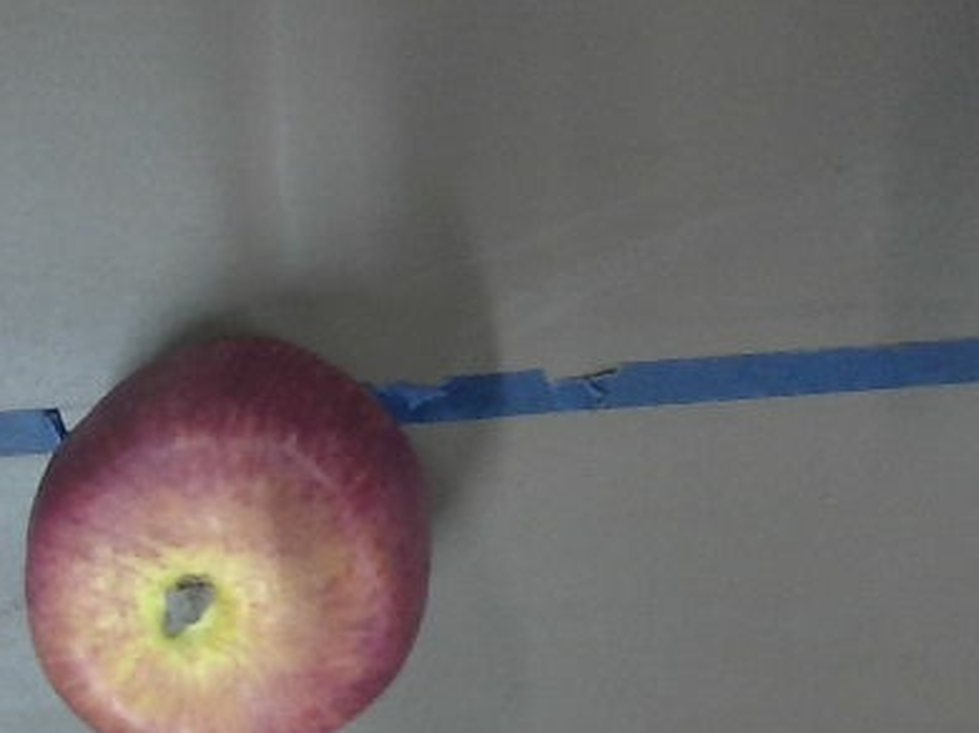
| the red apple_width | 0.073 metres. |
